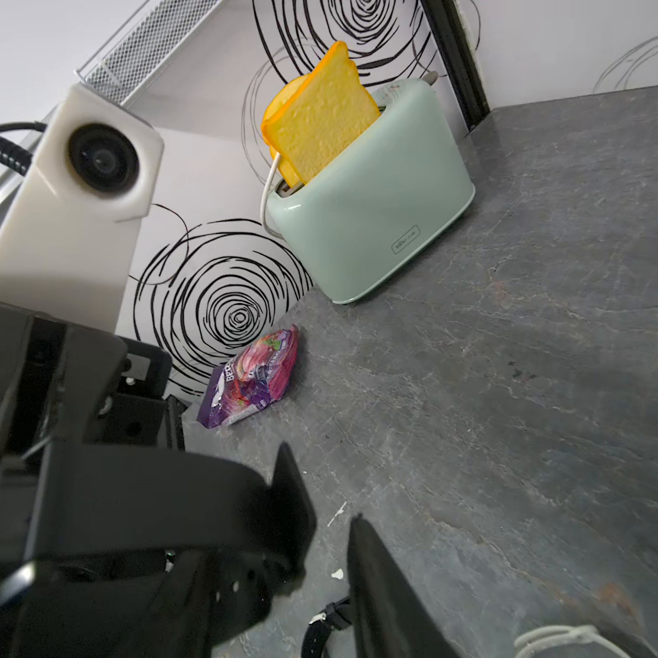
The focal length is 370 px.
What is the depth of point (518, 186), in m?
0.447
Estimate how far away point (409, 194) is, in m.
0.426
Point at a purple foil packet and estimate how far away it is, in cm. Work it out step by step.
Location: (248, 380)
Endpoints: (197, 418), (297, 349)
Apparent size = √((297 - 197)² + (418 - 349)²) = 121 px
True size ≈ 16.1 cm
Depth = focal length × true size / apparent size = 370 × 16.1 / 121 = 49.2 cm
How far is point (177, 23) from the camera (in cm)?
45.8
